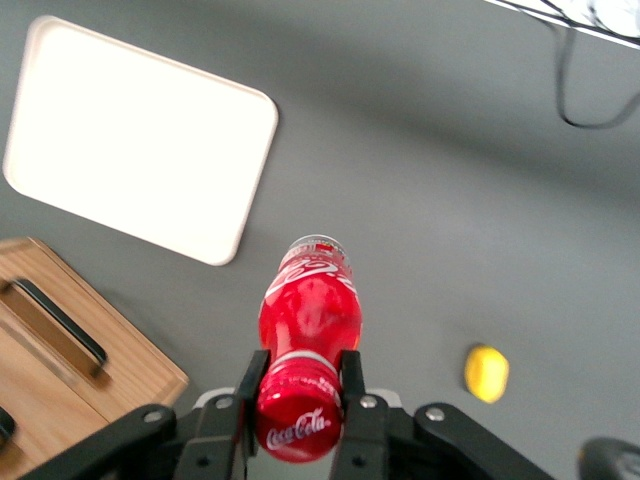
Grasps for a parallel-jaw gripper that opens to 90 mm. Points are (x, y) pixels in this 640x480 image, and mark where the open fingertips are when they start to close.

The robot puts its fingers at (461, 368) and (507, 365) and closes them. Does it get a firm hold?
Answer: Yes

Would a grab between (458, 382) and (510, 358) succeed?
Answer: Yes

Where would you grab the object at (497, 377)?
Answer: [[459, 364], [508, 377]]

